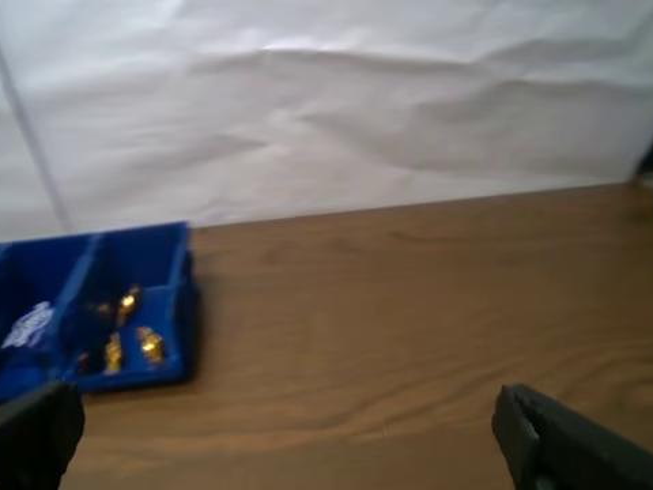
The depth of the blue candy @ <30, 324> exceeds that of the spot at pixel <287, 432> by seven centimetres.
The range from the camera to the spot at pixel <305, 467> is thirty-three centimetres.
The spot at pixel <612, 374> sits forty centimetres from the camera.
